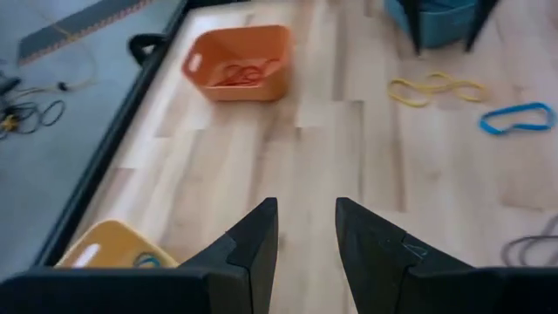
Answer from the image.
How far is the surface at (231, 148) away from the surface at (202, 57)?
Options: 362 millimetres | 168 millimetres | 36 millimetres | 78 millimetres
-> 168 millimetres
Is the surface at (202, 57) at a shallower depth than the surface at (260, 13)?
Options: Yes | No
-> Yes
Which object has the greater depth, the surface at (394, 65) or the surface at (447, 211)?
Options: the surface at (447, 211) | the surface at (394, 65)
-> the surface at (394, 65)
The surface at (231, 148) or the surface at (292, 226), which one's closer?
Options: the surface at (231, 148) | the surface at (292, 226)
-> the surface at (292, 226)
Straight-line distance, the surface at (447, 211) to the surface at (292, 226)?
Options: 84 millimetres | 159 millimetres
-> 159 millimetres
